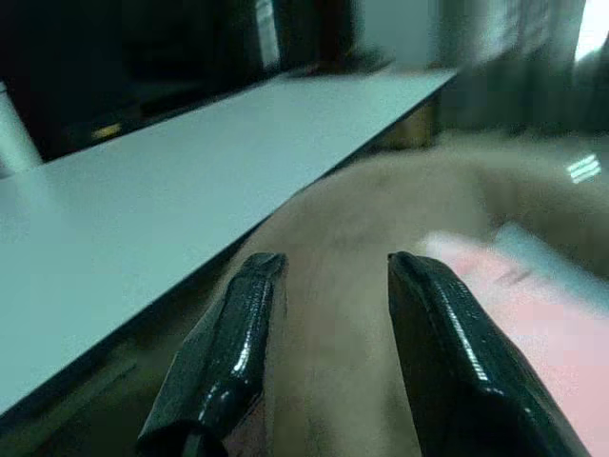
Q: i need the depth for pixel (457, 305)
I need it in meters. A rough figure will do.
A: 0.07 m.
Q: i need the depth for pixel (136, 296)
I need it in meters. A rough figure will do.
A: 0.39 m.
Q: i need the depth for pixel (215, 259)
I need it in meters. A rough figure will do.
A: 0.45 m.
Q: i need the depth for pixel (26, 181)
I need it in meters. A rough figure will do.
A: 0.83 m.
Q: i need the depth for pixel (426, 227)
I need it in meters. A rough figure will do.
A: 0.53 m.
